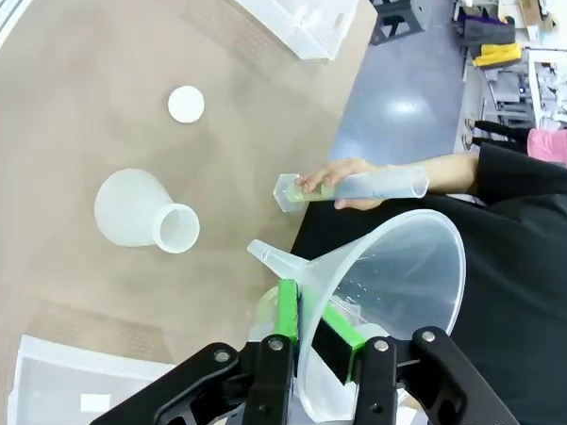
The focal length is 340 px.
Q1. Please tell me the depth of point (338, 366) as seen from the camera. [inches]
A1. approx. 4.6 inches

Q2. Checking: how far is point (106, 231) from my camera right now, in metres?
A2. approx. 0.403 metres

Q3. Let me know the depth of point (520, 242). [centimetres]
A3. approx. 41.0 centimetres

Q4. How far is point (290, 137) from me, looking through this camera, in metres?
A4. approx. 0.619 metres

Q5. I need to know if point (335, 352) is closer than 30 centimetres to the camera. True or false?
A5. true

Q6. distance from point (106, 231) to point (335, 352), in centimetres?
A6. approx. 37.9 centimetres

